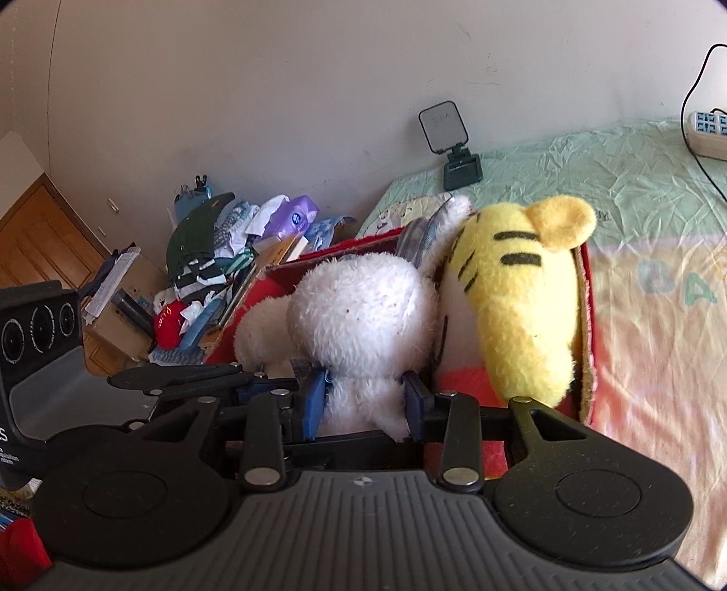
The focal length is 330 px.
In terms of depth, which comes first from the camera: the point at (522, 236) or the point at (391, 23)? Use a full sentence. Answer: In the comparison between the point at (522, 236) and the point at (391, 23), the closer to the camera is the point at (522, 236).
Please compare the point at (158, 48) and the point at (134, 217) and say which is nearer to the camera. Use a full sentence. Answer: For the point at (158, 48) versus the point at (134, 217), closer to the camera is the point at (158, 48).
How far is the point at (158, 48) located from the point at (134, 217)? (Unit: inches) Round it. Use a full sentence. Answer: The vector from the point at (158, 48) to the point at (134, 217) has a length of 39 inches.
nearer the camera? the point at (572, 74) or the point at (196, 83)
Use a full sentence. Answer: Weighing the point at (572, 74) against the point at (196, 83) for camera distance, the nearer is the point at (572, 74).
What is the distance between the camera and the point at (95, 433)? (Unit: inches) Round it. Tell me briefly. Answer: The depth at the point at (95, 433) is 4 inches.
Between the point at (196, 83) and the point at (391, 23), how far is it? (Unit: inches) Round it. Use a full sentence. Answer: The estimated distance from the point at (196, 83) to the point at (391, 23) is 21 inches.
